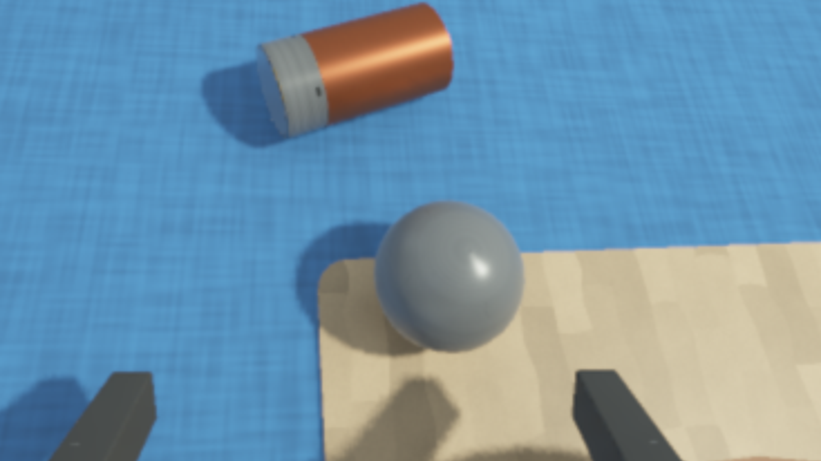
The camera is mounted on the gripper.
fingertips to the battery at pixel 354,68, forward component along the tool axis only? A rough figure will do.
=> 7 centimeters
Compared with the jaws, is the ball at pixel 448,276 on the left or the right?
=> right
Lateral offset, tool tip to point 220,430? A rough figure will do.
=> left 4 centimeters
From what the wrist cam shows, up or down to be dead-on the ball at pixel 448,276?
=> up
